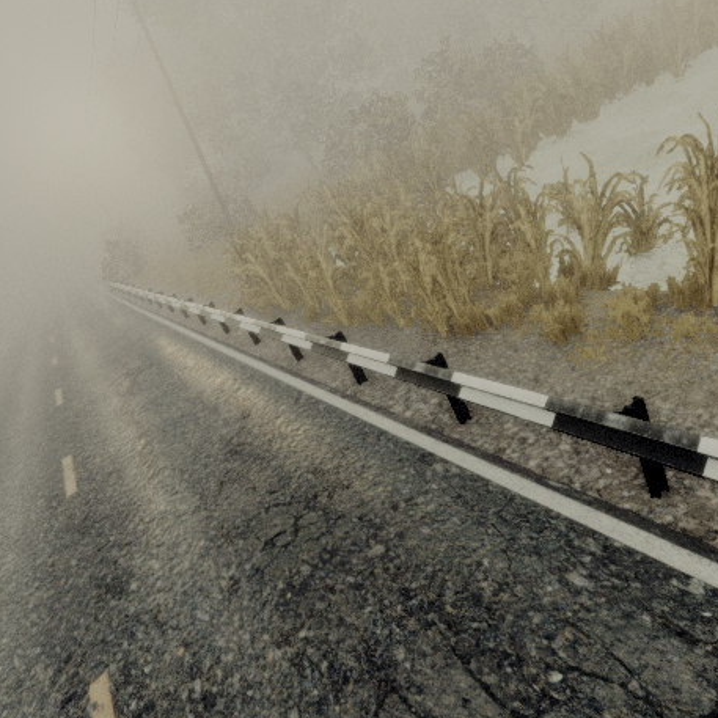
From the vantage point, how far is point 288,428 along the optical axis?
6.74 metres

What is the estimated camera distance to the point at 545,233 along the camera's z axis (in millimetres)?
7082

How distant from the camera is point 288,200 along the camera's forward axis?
92.0ft

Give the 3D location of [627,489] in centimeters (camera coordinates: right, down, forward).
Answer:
(206, 100, 412)

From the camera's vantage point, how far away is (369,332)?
28.5 feet

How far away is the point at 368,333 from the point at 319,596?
5.08 meters

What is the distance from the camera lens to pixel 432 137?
1592 centimetres

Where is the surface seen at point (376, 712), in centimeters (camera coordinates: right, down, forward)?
(9, 219, 328)

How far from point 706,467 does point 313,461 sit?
377 centimetres

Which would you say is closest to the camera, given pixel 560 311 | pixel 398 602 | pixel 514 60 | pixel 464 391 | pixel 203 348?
pixel 398 602

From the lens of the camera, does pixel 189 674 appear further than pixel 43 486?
No

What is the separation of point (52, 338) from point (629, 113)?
81.2ft

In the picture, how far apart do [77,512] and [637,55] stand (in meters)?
18.9

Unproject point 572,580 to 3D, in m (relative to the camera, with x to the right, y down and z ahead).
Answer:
(1.40, 1.46, 3.54)

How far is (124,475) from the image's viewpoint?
24.6ft

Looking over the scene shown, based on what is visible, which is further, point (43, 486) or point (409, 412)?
point (43, 486)

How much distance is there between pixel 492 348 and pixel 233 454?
145 inches

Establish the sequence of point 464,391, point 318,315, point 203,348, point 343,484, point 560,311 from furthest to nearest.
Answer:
point 203,348, point 318,315, point 560,311, point 343,484, point 464,391

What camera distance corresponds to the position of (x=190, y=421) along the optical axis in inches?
322

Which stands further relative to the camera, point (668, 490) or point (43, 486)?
point (43, 486)

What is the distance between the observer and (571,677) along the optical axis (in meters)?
3.06

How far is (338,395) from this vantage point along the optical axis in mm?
7054

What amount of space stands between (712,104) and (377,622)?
586 inches
